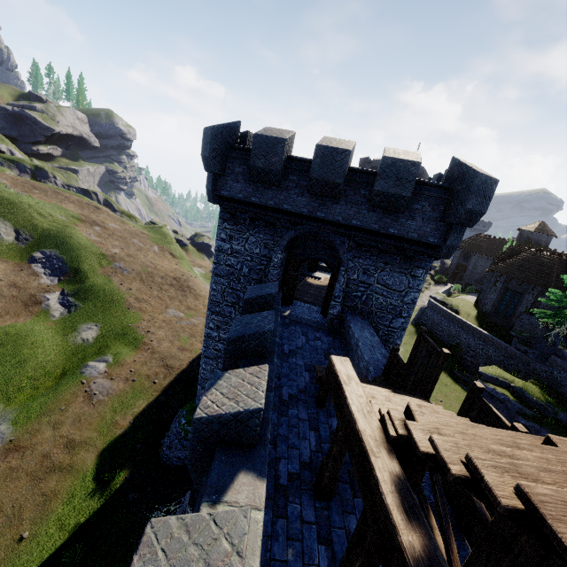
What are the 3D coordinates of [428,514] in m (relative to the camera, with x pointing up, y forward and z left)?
(-3.51, 4.31, -2.20)

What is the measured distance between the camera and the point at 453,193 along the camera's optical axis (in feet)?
33.8

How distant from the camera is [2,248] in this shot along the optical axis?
31.0 meters

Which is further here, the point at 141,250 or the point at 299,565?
the point at 141,250

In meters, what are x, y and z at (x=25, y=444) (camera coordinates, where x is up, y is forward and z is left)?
(-9.24, 16.30, 14.85)

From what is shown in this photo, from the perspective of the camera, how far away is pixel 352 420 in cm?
301

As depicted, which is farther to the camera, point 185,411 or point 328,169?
point 185,411

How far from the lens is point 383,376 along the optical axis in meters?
8.50

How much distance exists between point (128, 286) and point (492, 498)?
35873 millimetres

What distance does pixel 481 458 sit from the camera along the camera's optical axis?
181 centimetres

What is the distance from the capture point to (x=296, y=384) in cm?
905

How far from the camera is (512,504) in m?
1.55

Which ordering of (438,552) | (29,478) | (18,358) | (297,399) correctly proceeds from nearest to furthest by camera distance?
(438,552)
(297,399)
(29,478)
(18,358)

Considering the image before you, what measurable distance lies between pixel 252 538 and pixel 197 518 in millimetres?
1118

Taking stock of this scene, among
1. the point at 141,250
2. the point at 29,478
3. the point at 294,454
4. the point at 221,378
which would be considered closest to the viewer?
the point at 221,378

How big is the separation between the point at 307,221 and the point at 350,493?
939 cm

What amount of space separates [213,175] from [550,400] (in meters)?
30.0

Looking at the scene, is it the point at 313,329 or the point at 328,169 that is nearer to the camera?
the point at 328,169

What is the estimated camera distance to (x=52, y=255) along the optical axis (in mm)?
32469

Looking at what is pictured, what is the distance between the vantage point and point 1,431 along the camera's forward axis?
16781 mm

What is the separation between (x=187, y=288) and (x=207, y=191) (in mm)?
24667

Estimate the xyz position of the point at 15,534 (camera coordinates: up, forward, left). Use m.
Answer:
(-11.30, 12.76, 12.06)

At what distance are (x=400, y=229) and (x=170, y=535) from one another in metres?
11.1
